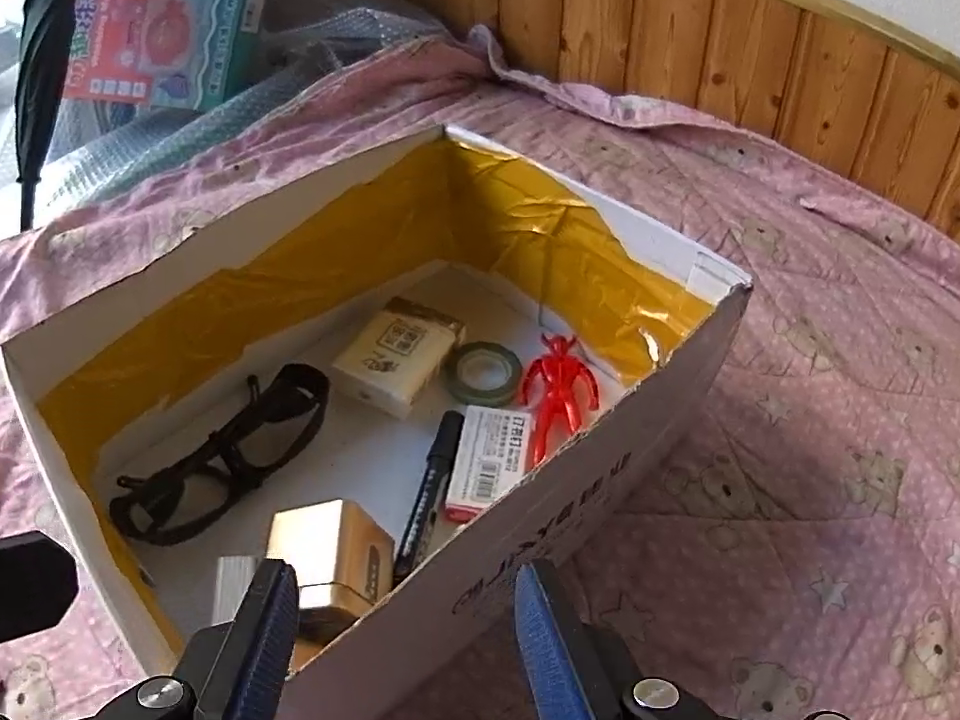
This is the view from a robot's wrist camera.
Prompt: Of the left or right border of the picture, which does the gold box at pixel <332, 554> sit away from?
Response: Right

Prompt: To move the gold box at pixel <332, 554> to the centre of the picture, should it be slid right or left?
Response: Right

